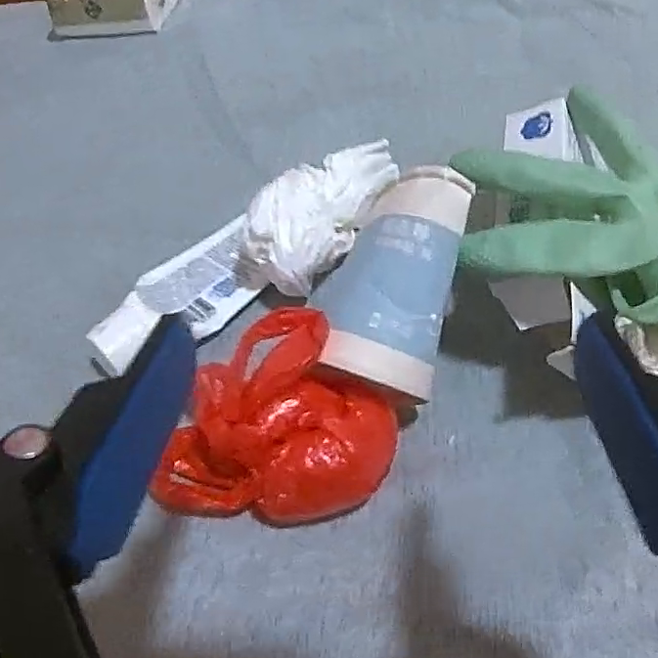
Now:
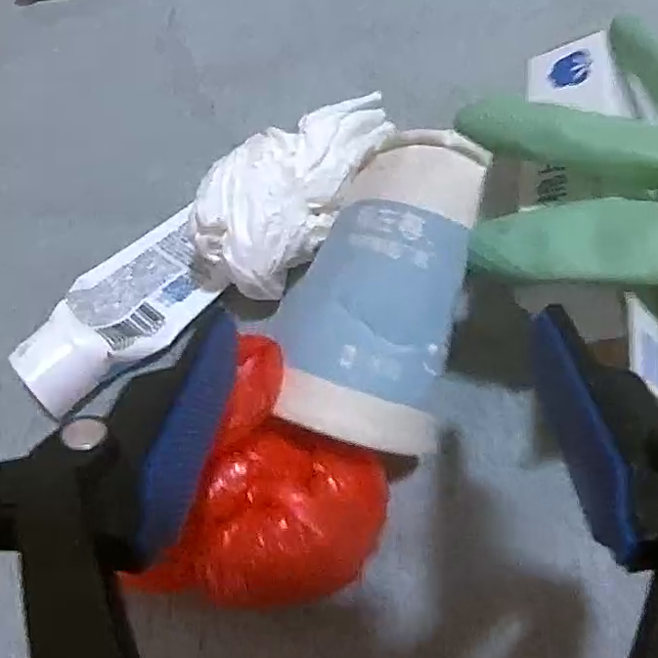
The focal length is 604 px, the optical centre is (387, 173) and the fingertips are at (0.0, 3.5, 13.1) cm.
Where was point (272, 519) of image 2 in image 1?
[317, 438]
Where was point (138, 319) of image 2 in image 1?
[193, 309]
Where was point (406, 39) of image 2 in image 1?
[408, 95]
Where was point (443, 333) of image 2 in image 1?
[440, 308]
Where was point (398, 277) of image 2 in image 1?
[411, 266]
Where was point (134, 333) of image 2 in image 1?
[191, 320]
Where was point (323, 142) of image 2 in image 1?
[345, 176]
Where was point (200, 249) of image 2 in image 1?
[249, 255]
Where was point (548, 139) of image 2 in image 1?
[517, 178]
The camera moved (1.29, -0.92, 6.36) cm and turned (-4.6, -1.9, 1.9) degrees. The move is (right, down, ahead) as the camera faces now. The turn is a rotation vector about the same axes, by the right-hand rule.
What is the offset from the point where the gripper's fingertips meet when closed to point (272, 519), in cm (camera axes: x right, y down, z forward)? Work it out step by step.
Same point in image 1: (317, 438)
Lens distortion: too large to triangulate
Estimated depth ≈ 12.0 cm
Right of the camera ≈ -2.6 cm
Down from the camera ≈ 7.9 cm
Offset = (right, down, depth) - fingertips = (-2.6, 7.9, 12.0) - (0.0, 3.5, 13.1) = (-2.6, 4.4, -1.1) cm
Would the fingertips close on that exact spot? no
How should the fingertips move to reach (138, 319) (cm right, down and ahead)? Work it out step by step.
Same point in image 1: (193, 309)
Lens distortion: too large to triangulate
Estimated depth ≈ 19.7 cm
Right of the camera ≈ -8.9 cm
Down from the camera ≈ 5.2 cm
Offset = (right, down, depth) - fingertips = (-8.9, 5.2, 19.7) - (0.0, 3.5, 13.1) = (-8.9, 1.7, 6.6) cm
Would the fingertips close on that exact spot? no
